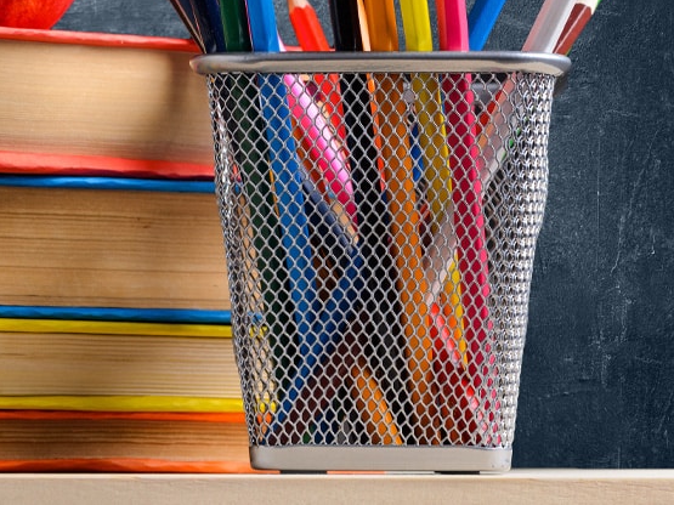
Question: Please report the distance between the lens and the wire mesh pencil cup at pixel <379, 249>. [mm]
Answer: 530

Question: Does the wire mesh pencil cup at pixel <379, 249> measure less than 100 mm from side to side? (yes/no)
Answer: Yes.

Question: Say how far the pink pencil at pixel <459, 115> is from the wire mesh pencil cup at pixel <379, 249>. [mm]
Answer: 41

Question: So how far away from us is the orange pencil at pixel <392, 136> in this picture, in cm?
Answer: 53.2

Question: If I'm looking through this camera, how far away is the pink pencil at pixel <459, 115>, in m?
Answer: 0.531

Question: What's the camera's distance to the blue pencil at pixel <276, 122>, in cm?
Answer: 53.6

